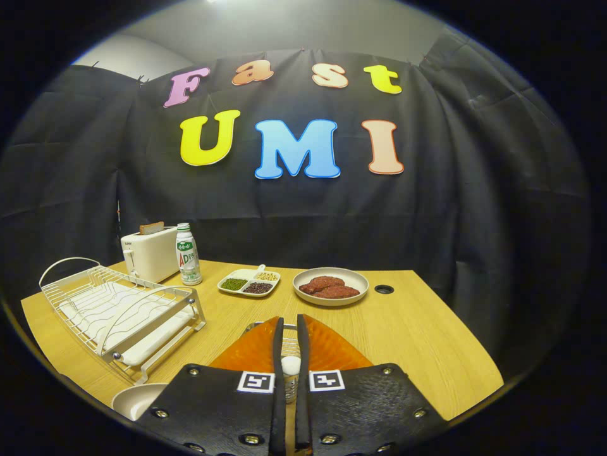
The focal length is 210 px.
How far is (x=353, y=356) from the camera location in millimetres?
82

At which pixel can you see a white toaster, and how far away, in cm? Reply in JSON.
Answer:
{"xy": [150, 254], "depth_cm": 45.8}

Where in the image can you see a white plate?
[137, 399]

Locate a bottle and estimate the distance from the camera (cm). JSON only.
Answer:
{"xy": [188, 253], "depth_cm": 49.8}

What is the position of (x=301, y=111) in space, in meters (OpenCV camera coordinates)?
(0.000, -0.590, 0.776)

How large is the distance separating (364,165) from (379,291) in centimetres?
58.1

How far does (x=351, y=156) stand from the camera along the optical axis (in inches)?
31.72

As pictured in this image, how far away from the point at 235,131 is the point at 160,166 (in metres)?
0.41

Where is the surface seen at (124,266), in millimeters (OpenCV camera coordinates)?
(-708, 165, 577)

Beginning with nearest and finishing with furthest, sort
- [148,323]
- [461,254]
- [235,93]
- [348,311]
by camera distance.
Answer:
[148,323] → [348,311] → [461,254] → [235,93]

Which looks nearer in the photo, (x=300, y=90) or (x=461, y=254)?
(x=461, y=254)

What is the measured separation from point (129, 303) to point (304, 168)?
0.80m

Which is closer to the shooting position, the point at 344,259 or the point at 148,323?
the point at 148,323

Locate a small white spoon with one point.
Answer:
[291,367]

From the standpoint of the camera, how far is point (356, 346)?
11.28 inches

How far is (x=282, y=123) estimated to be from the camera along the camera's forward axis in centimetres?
78.2

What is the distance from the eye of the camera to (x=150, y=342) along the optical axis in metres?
0.21

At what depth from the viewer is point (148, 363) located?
0.17 meters

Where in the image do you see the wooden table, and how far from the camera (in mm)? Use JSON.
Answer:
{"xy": [420, 342], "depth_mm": 268}

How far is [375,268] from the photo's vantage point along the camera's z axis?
2.750 feet

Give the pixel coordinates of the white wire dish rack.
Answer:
(120, 310)

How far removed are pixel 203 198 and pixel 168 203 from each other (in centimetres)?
19.0

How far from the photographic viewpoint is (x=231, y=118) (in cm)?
77.0
